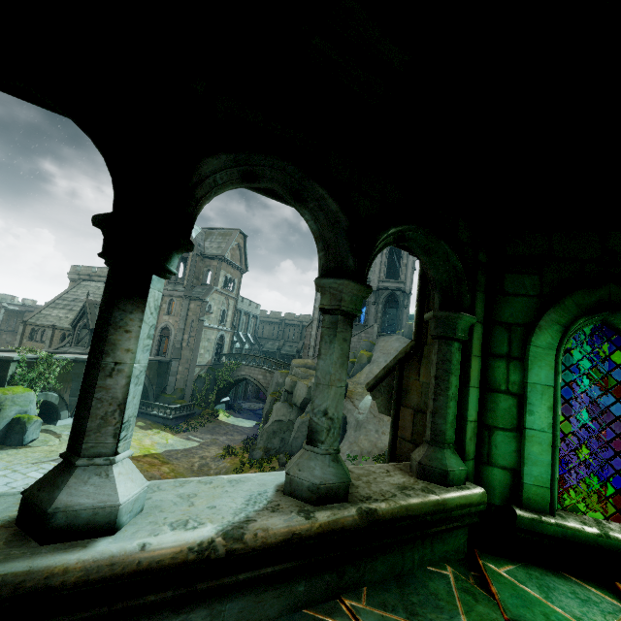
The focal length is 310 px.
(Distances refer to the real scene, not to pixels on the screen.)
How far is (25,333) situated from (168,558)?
5157 centimetres

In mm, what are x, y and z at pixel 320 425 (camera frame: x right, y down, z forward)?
(72, 811, 2189)

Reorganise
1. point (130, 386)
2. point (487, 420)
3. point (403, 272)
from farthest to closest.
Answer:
point (403, 272) → point (487, 420) → point (130, 386)

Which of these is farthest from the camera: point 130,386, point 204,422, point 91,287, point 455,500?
point 91,287

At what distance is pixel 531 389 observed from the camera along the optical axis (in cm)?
294

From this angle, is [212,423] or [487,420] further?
[212,423]

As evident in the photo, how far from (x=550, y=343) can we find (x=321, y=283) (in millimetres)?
2362

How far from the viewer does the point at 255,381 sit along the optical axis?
36.4 metres

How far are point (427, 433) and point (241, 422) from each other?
36.9m

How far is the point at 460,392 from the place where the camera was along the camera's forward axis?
3010 mm

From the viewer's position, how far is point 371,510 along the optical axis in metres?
2.08

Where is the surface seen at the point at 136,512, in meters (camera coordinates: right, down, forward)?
(-0.91, 1.06, 1.62)

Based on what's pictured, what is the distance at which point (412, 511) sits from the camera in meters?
2.25

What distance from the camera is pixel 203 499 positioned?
1.90 meters

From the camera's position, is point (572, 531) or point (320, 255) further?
point (572, 531)

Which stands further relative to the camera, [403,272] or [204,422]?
[403,272]

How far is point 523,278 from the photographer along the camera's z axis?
3129mm

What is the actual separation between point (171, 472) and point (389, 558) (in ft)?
72.8

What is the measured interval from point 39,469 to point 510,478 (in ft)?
71.0

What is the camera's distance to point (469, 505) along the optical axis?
258cm

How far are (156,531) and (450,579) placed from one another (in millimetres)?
2269

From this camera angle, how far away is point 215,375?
124 feet

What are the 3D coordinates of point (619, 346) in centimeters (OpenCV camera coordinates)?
(792, 93, 796)
